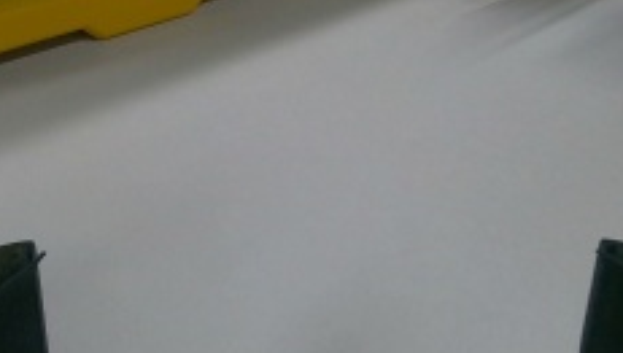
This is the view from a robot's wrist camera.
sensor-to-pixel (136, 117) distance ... 8.7 inches
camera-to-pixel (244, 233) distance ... 7.3 inches
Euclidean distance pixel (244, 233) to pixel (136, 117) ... 2.7 inches
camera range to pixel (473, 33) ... 12.3 inches
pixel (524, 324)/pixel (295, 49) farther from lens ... pixel (295, 49)
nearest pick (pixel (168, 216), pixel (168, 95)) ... pixel (168, 216)
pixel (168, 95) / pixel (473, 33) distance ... 6.4 inches
